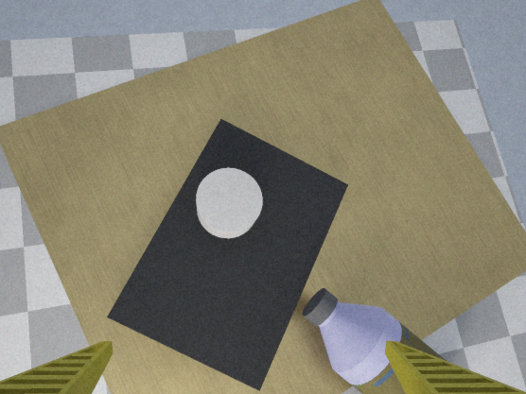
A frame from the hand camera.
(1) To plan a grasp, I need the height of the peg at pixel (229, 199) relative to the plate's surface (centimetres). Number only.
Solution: 3.1
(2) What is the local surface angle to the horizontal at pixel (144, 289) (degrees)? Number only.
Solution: 0
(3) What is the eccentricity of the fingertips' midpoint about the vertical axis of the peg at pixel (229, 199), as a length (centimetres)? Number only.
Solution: 9.7
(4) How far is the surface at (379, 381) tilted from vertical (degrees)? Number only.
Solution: 53
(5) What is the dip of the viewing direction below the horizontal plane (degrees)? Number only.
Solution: 71
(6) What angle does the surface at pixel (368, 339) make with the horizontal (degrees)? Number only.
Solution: 33
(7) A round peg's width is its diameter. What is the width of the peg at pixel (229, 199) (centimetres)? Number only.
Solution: 5.5
